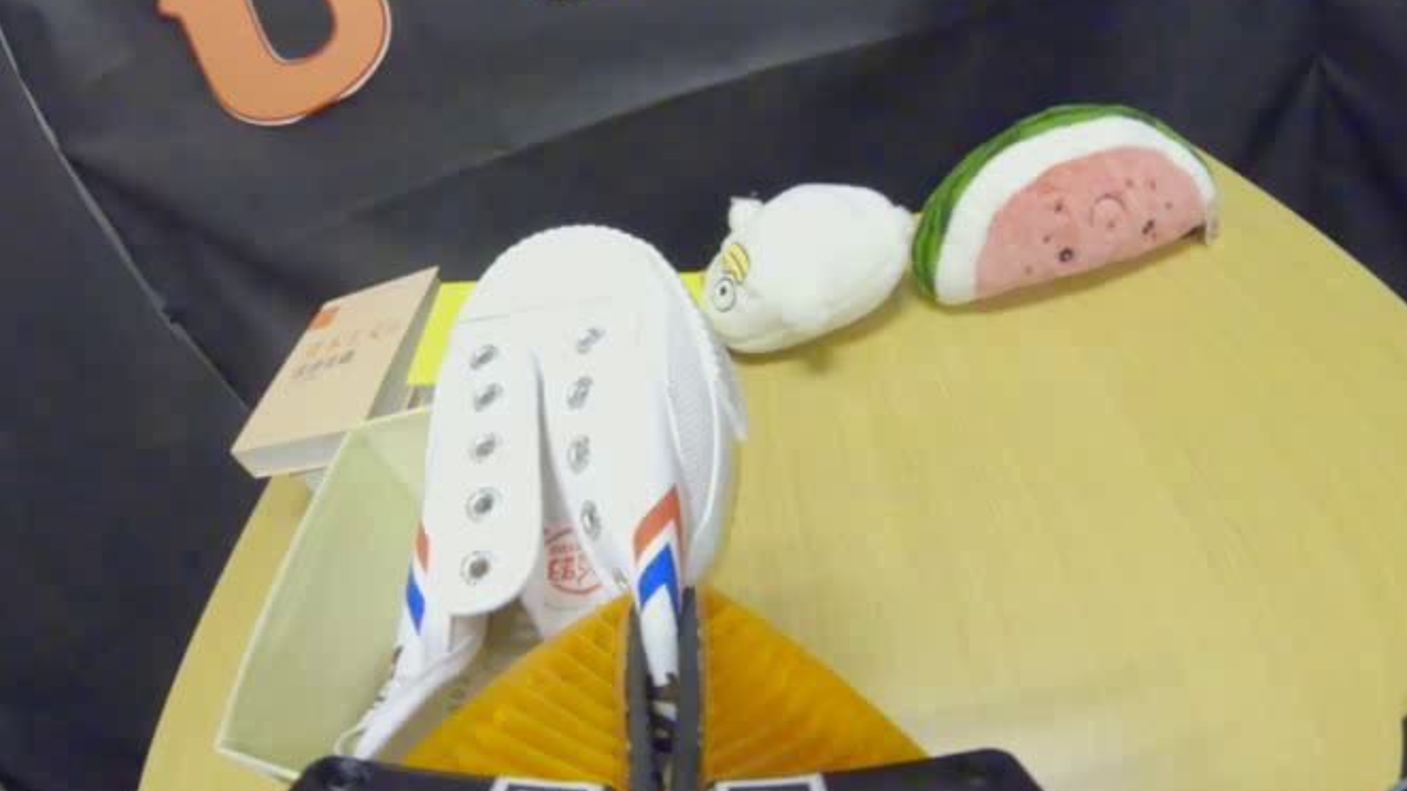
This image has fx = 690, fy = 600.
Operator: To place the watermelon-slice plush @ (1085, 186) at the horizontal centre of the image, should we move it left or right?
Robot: left
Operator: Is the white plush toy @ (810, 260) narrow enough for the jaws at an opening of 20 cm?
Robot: yes
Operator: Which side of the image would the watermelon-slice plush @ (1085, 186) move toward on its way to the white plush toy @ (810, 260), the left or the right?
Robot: left
